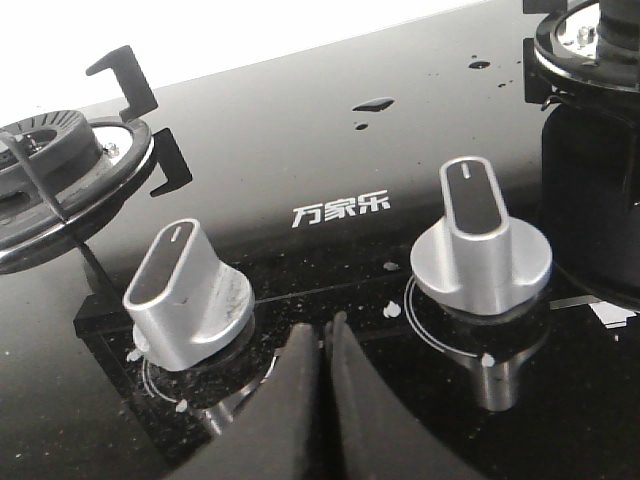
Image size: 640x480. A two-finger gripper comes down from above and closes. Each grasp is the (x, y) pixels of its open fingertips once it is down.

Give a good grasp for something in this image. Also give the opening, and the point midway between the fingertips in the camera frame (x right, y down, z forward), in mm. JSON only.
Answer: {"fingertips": [[412, 215], [480, 381]], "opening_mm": 79, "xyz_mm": [39, 20, 162]}

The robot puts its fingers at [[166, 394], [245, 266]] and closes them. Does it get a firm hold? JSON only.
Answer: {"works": true}

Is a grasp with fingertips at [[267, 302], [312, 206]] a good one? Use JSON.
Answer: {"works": false, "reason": "finger_hits_object"}

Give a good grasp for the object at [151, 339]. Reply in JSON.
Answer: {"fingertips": [[167, 427], [225, 249]]}

